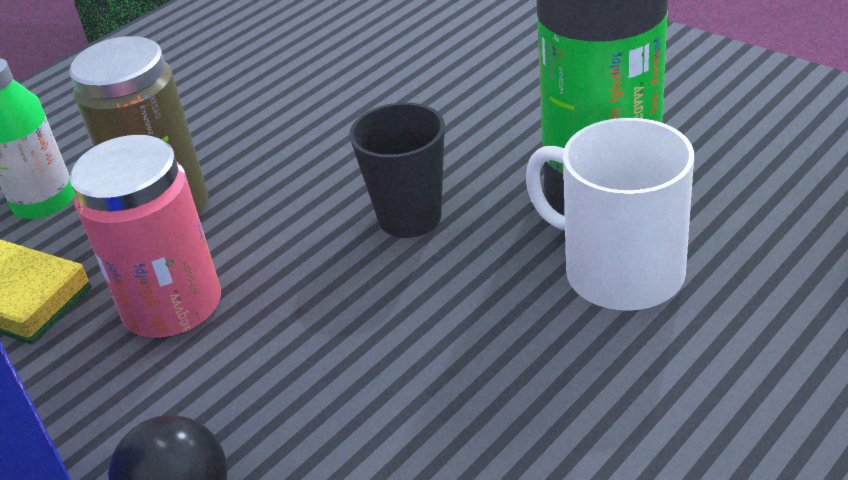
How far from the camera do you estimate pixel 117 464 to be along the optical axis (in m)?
0.59

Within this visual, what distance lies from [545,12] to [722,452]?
303mm

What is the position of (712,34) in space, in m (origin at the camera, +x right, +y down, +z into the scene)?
(0.267, -0.190, 0.978)

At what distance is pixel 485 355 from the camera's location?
0.70 meters

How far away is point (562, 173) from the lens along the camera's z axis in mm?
774

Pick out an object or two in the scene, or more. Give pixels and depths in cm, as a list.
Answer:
- mug (622, 226): 67.0 cm
- cup (405, 175): 75.3 cm

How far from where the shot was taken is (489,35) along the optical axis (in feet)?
3.35

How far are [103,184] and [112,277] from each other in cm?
7.2

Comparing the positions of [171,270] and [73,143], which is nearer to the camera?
[171,270]

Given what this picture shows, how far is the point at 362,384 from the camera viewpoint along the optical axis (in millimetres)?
691

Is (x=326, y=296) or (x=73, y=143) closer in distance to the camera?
(x=326, y=296)

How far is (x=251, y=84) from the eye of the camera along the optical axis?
99.8 cm

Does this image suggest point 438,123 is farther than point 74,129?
No

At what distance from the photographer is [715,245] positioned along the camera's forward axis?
29.80 inches

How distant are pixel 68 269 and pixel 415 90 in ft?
1.15

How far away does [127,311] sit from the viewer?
2.387 feet

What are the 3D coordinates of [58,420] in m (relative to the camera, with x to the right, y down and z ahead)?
(-0.240, 0.119, 0.695)

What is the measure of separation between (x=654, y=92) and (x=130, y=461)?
1.374ft
